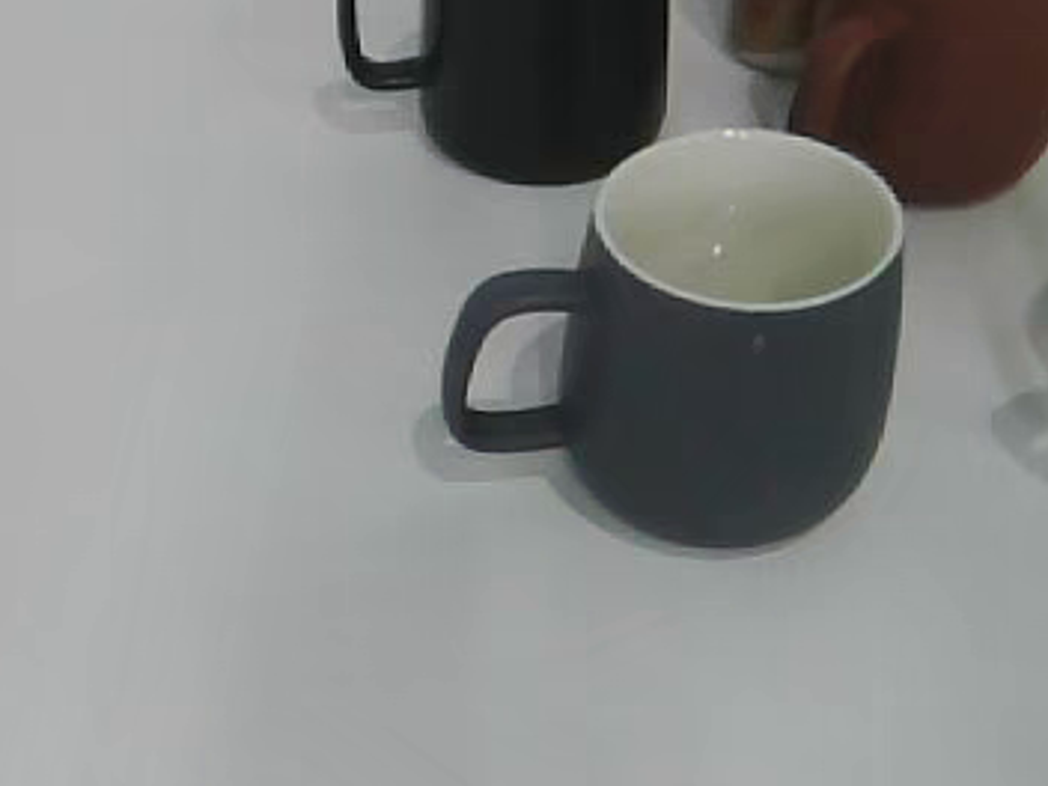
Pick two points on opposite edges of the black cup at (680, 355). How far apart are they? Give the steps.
Physical size ≈ 11.2 cm
Opposite edges: (607, 508), (787, 135)
Size in the image = √((787 - 607)² + (508 - 135)²) = 414 px
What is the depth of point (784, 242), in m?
0.41
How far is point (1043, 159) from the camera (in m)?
0.53
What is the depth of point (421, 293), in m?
0.48
